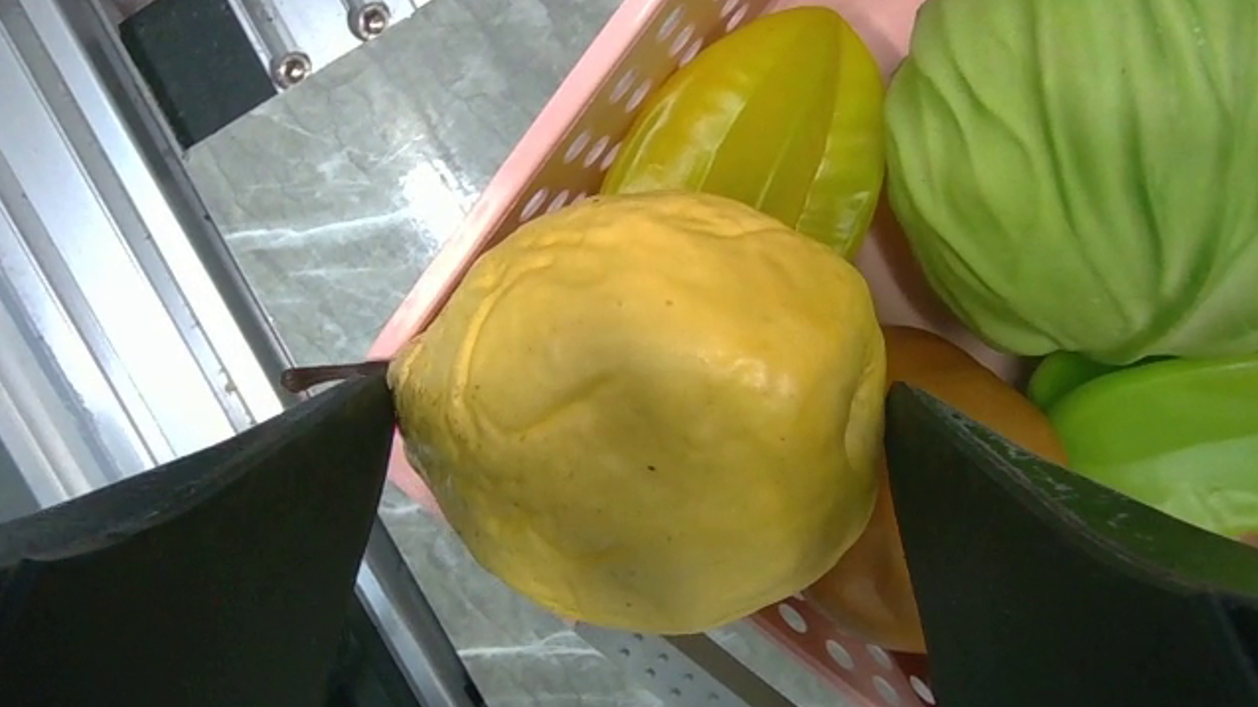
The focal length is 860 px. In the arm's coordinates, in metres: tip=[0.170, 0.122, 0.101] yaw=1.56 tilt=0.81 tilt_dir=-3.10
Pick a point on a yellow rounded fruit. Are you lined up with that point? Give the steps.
Yellow rounded fruit: pixel (646, 401)
Going straight down, the gripper lands at: (636, 399)
Error right in the image ≈ 0.005 m
Error up in the image ≈ 0.006 m
Image right, in the arm's axes = (cos(yaw), sin(yaw)) = (cos(1.56), sin(1.56)) = (0.011, 1.000)
Image up, in the arm's axes = (-sin(yaw), cos(yaw)) = (-1.000, 0.011)
Move = error right · image right + error up · image up = 0.005 · (0.011, 1.000) + 0.006 · (-1.000, 0.011) = (-0.006, 0.005) m
Target = tip + move = (0.170, 0.122) + (-0.006, 0.005) = (0.164, 0.127) m
Length of the move = √((-0.006)² + 0.005²) = 0.008 m
Lined up (within 0.02 m)? 0.008 < 0.02, so yes
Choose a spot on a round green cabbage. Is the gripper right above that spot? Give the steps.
Round green cabbage: pixel (1179, 117)
Going straight down, the gripper lands at: (636, 399)
Error right in the image ≈ 0.086 m
Error up in the image ≈ 0.048 m
Image right, in the arm's axes = (cos(yaw), sin(yaw)) = (cos(1.56), sin(1.56)) = (0.011, 1.000)
Image up, in the arm's axes = (-sin(yaw), cos(yaw)) = (-1.000, 0.011)
Move = error right · image right + error up · image up = 0.086 · (0.011, 1.000) + 0.048 · (-1.000, 0.011) = (-0.047, 0.087) m
Target = tip + move = (0.170, 0.122) + (-0.047, 0.087) = (0.123, 0.209) m
Length of the move = √((-0.047)² + 0.087²) = 0.099 m
Lined up (within 0.02 m)? 0.099 ≥ 0.02, so no
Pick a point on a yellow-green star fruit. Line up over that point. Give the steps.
Yellow-green star fruit: pixel (765, 117)
Going straight down, the gripper lands at: (636, 399)
Error right in the image ≈ 0.023 m
Error up in the image ≈ 0.054 m
Image right, in the arm's axes = (cos(yaw), sin(yaw)) = (cos(1.56), sin(1.56)) = (0.011, 1.000)
Image up, in the arm's axes = (-sin(yaw), cos(yaw)) = (-1.000, 0.011)
Move = error right · image right + error up · image up = 0.023 · (0.011, 1.000) + 0.054 · (-1.000, 0.011) = (-0.054, 0.024) m
Target = tip + move = (0.170, 0.122) + (-0.054, 0.024) = (0.116, 0.146) m
Length of the move = √((-0.054)² + 0.024²) = 0.059 m
Lined up before moving (within 0.02 m)? 0.059 ≥ 0.02, so no
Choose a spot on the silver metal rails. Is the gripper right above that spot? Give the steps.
Silver metal rails: pixel (36, 257)
Going straight down, the gripper lands at: (636, 399)
Error right in the image ≈ -0.194 m
Error up in the image ≈ 0.020 m
Image right, in the arm's axes = (cos(yaw), sin(yaw)) = (cos(1.56), sin(1.56)) = (0.011, 1.000)
Image up, in the arm's axes = (-sin(yaw), cos(yaw)) = (-1.000, 0.011)
Move = error right · image right + error up · image up = -0.194 · (0.011, 1.000) + 0.020 · (-1.000, 0.011) = (-0.022, -0.194) m
Target = tip + move = (0.170, 0.122) + (-0.022, -0.194) = (0.148, -0.072) m
Length of the move = √((-0.022)² + (-0.194)²) = 0.195 m
Lined up (within 0.02 m)? 0.195 ≥ 0.02, so no
